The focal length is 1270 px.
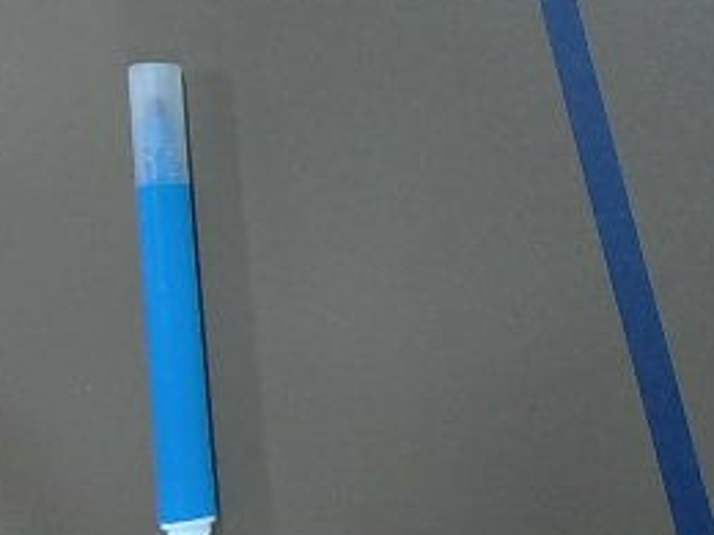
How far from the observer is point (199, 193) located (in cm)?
37.3

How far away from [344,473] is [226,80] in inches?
4.60

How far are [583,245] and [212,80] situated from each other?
120 millimetres

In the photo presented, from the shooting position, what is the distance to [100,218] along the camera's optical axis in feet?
1.257

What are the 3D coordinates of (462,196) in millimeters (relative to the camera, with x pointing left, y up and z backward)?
(-29, 20, -347)

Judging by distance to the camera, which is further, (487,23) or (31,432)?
(31,432)

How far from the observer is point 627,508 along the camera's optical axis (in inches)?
12.96

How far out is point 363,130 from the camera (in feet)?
1.173

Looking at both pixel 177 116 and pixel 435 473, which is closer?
pixel 435 473

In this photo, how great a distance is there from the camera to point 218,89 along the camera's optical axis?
1.223ft

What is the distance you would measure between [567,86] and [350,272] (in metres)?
0.079

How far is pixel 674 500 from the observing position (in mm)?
325

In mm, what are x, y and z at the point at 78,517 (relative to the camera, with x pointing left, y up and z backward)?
(78, -70, -380)

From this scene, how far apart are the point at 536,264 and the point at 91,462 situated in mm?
141

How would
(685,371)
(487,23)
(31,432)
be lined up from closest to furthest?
(685,371)
(487,23)
(31,432)

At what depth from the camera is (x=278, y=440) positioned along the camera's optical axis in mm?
361

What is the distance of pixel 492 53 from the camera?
1.136 ft

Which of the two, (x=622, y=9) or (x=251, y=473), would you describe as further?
(x=251, y=473)

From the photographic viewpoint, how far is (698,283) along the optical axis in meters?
0.325

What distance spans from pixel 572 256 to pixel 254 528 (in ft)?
0.379

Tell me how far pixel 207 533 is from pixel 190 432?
2.9 cm

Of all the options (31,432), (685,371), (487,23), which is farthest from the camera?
(31,432)

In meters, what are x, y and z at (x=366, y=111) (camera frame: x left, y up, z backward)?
(-0.003, 0.044, -0.358)
